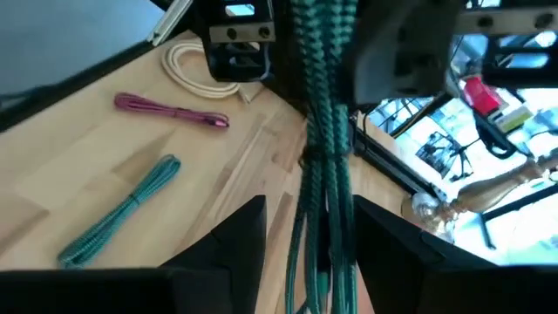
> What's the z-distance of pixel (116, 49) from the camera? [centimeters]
About 44.1 cm
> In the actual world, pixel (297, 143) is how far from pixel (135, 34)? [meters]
About 0.346 m
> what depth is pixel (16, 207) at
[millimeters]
About 266 mm
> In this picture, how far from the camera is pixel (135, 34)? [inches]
About 19.0 in
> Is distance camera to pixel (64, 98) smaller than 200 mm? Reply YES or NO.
NO
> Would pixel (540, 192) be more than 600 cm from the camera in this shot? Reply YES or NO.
NO
